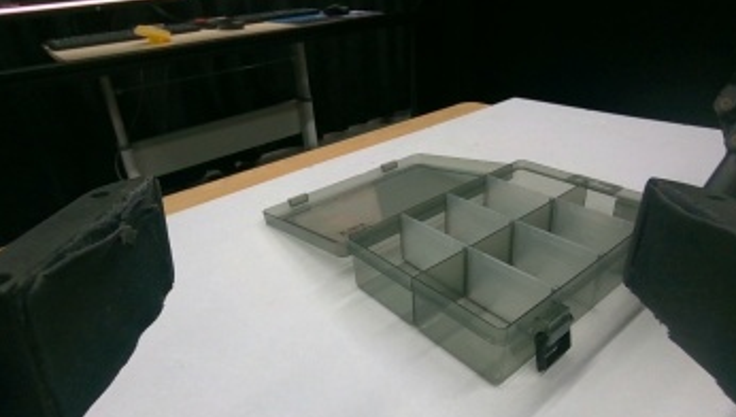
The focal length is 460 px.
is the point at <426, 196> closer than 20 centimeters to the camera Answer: No.
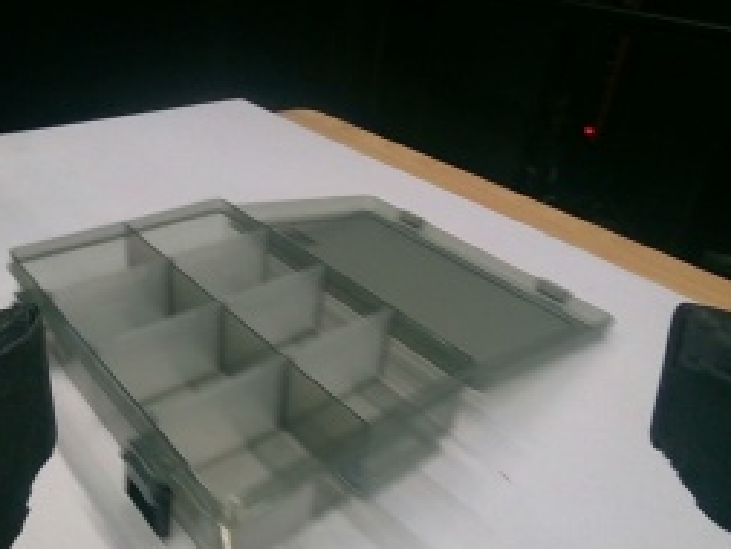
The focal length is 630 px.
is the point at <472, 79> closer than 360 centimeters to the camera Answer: Yes.
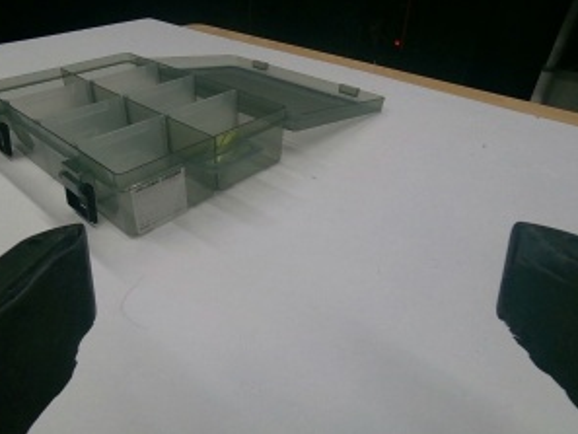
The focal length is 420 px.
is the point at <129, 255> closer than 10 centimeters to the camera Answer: No.
